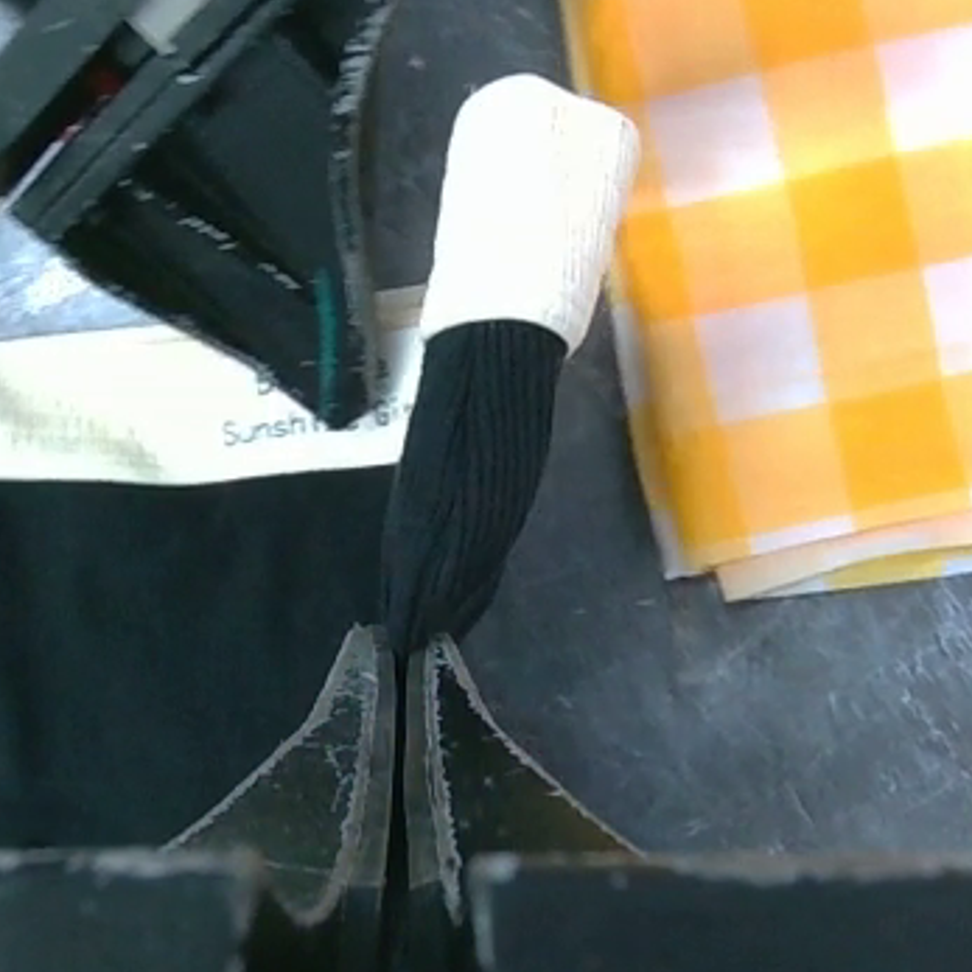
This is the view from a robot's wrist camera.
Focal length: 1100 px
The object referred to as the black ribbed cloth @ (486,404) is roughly 4 cm long.
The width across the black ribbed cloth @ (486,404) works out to 2 cm.
